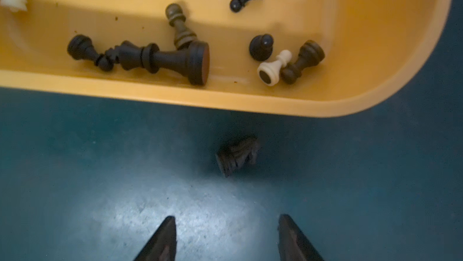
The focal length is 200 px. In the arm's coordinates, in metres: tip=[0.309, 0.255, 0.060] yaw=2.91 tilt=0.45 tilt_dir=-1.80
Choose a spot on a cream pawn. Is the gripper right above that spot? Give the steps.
Cream pawn: at (273, 68)
Where the gripper would land: (222, 190)
Gap right in the picture ≈ 0.032 m
Gap up in the picture ≈ 0.081 m
Picture right, in the arm's axes = (cos(yaw), sin(yaw)) = (cos(2.91), sin(2.91)) = (-0.973, 0.230)
Picture up, in the arm's axes = (-sin(yaw), cos(yaw)) = (-0.230, -0.973)
Move = gap right · picture right + gap up · picture up = 0.032 · (-0.973, 0.230) + 0.081 · (-0.230, -0.973) = (-0.050, -0.071) m
New position = tip + move = (0.309, 0.255) + (-0.050, -0.071) = (0.259, 0.184) m
Distance to move = √((-0.050)² + (-0.071)²) = 0.087 m
Lined up (within 0.02 m)? 0.087 ≥ 0.02, so no
